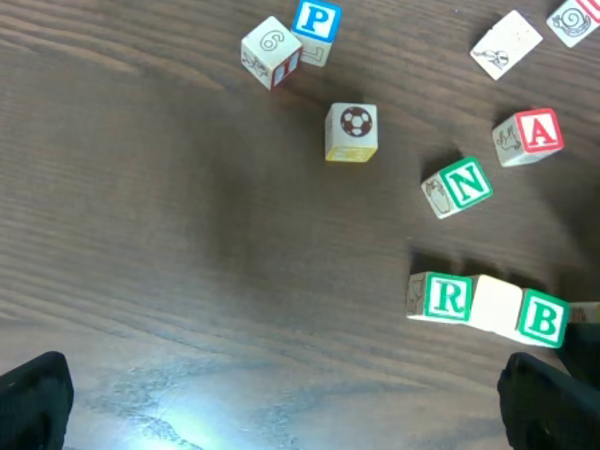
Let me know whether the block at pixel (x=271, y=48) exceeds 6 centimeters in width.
no
